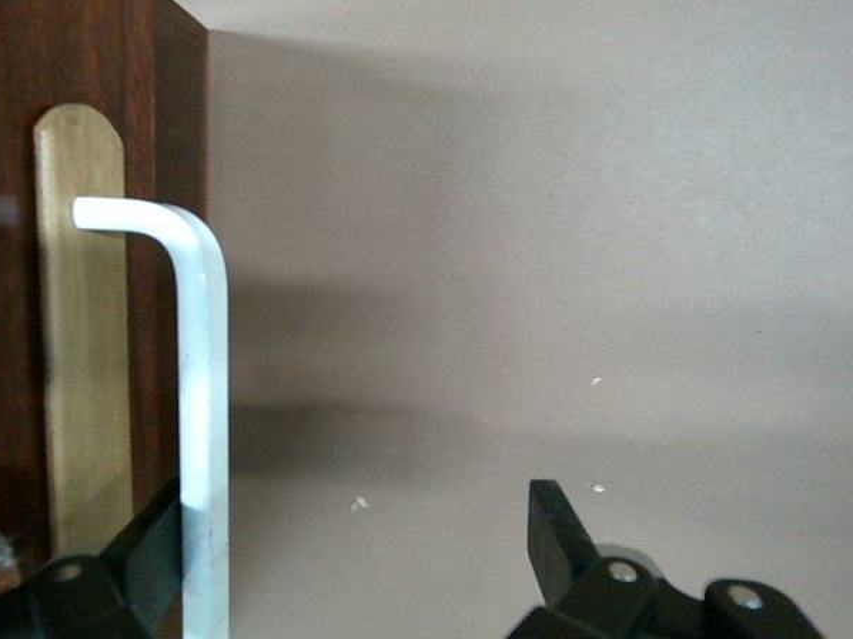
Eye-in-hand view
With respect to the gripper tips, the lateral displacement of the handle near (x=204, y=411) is 1.4 in to the left.
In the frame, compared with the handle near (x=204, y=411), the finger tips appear lower.
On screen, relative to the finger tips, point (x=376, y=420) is higher.
